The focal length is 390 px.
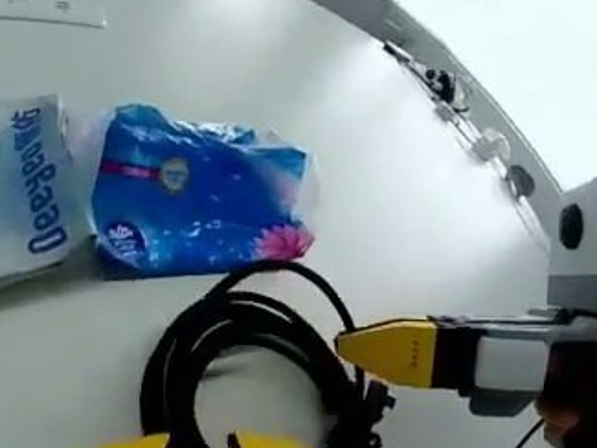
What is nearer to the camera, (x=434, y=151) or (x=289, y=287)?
(x=289, y=287)

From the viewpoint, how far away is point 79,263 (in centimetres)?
14.4

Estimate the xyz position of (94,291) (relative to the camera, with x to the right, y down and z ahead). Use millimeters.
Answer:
(-83, 27, 141)

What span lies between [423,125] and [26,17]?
2.247 ft

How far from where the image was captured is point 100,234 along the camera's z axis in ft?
0.485

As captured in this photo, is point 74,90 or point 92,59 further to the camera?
point 92,59

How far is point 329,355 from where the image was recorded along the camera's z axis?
187 millimetres

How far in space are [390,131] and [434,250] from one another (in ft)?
0.732

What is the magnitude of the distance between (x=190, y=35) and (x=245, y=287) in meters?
0.289

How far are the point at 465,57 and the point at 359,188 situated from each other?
217.4 centimetres

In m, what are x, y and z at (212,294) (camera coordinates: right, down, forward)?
(-0.038, 0.031, 0.167)

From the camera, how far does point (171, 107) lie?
25.4 cm

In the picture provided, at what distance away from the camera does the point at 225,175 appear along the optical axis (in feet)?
0.691

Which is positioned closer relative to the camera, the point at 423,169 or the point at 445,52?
the point at 423,169

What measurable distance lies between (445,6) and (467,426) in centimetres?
249.1

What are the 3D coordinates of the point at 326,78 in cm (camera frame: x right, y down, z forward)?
(4.6, -20.3, 51.8)

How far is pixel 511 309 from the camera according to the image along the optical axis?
18.37 inches

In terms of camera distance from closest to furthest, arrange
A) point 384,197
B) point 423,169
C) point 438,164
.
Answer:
point 384,197 < point 423,169 < point 438,164

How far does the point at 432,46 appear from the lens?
2099mm

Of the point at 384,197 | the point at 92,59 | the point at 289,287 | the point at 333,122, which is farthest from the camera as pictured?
the point at 333,122

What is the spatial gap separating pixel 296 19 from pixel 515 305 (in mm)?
627

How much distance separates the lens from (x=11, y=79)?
179mm

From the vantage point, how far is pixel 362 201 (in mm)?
339
